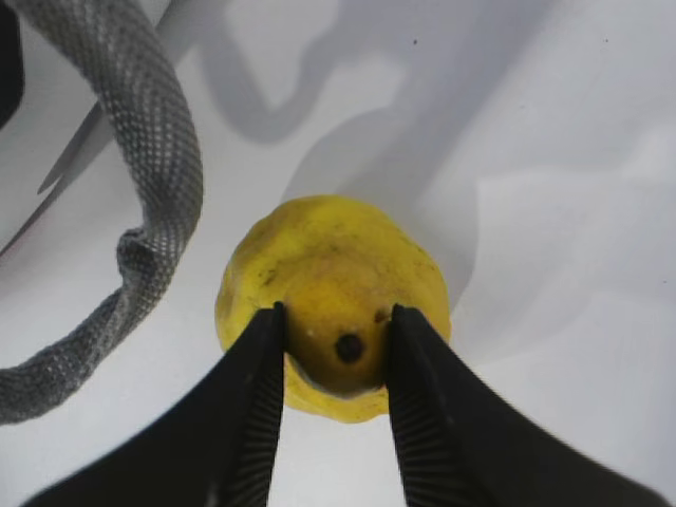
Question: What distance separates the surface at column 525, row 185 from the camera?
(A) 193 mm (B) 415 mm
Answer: A

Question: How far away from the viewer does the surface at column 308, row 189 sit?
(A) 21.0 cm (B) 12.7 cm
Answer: A

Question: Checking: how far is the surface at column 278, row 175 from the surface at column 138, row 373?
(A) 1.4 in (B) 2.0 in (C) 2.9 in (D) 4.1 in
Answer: D

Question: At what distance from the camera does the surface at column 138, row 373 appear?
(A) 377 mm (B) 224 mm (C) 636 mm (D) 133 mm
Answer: B

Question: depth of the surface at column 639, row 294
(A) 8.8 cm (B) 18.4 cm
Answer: B

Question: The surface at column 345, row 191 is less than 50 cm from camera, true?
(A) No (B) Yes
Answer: B

